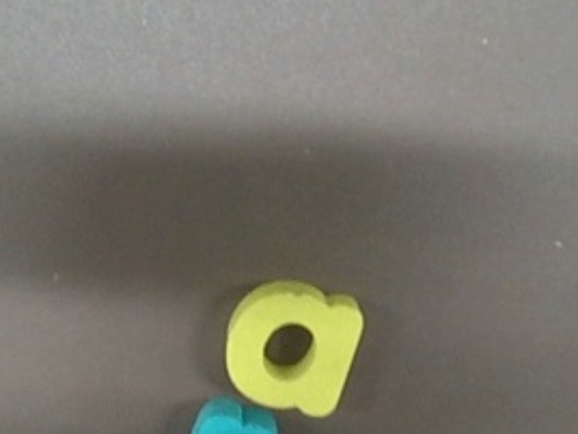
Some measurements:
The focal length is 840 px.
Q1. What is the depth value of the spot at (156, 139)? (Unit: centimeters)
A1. ~15.8 cm

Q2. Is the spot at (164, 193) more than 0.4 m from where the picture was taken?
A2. Nope

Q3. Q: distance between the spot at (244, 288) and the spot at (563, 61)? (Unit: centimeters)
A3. ~7.7 cm

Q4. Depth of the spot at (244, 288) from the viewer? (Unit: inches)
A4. ~6.6 in

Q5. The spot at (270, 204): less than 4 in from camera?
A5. Nope

